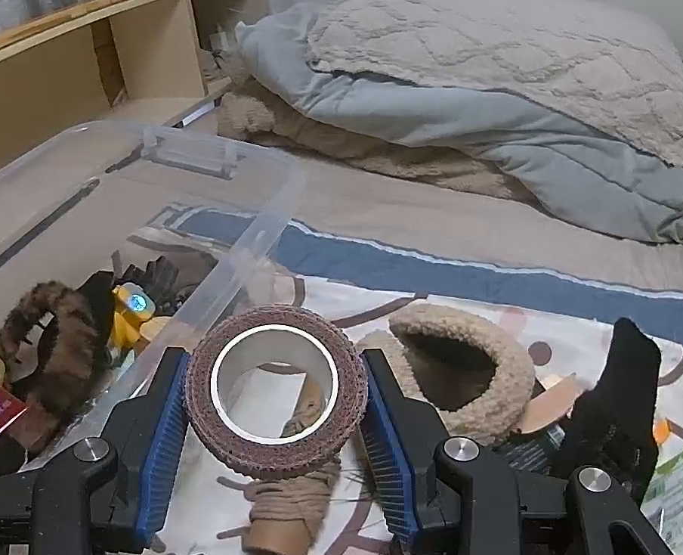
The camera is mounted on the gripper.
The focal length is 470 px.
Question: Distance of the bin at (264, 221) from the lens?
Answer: Measured from the camera, the bin at (264, 221) is 30.8 cm away.

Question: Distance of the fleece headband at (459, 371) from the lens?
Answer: Measured from the camera, the fleece headband at (459, 371) is 34.4 cm away.

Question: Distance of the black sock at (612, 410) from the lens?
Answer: Measured from the camera, the black sock at (612, 410) is 27.7 cm away.

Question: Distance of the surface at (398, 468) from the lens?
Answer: Measured from the camera, the surface at (398, 468) is 8.0 cm away.

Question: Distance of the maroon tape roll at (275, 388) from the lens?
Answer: Measured from the camera, the maroon tape roll at (275, 388) is 43.8 cm away.

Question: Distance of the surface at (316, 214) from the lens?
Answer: Measured from the camera, the surface at (316, 214) is 65.8 cm away.

